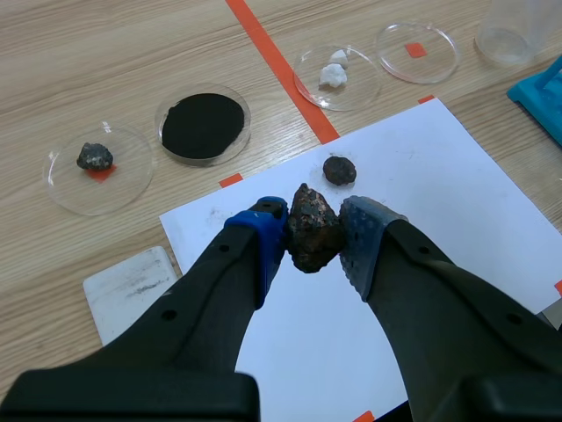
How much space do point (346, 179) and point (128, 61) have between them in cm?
25.7

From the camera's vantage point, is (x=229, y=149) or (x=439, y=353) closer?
(x=439, y=353)

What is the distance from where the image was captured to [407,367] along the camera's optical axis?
102 mm

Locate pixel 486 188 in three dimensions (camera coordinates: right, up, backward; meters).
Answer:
(0.180, 0.026, -0.306)

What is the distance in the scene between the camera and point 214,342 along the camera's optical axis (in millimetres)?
86

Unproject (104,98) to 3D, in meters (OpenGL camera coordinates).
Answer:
(-0.174, 0.115, -0.332)

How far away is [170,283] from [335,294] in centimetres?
12.2

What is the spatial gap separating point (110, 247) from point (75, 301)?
4.6 cm

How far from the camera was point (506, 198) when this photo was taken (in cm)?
30.3

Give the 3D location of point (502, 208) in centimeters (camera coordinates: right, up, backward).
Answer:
(19.0, 0.8, -29.8)

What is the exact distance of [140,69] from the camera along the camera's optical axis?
1.152ft

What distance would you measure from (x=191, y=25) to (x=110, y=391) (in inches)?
16.30

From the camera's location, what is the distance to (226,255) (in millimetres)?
98

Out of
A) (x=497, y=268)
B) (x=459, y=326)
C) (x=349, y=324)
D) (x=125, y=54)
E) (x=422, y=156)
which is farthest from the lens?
(x=125, y=54)

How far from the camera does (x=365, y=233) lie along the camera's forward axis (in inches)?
4.72

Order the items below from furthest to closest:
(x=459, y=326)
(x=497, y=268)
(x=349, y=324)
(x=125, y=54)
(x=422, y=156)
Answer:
1. (x=125, y=54)
2. (x=422, y=156)
3. (x=497, y=268)
4. (x=349, y=324)
5. (x=459, y=326)

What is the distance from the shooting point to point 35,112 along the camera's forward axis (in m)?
0.323

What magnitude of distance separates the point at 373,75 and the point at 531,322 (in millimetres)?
336

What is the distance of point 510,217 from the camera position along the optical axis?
295 mm

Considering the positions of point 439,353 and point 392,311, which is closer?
point 439,353

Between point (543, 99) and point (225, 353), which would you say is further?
point (543, 99)

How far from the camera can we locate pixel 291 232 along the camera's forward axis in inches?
5.22

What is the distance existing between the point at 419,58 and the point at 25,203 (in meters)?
0.405
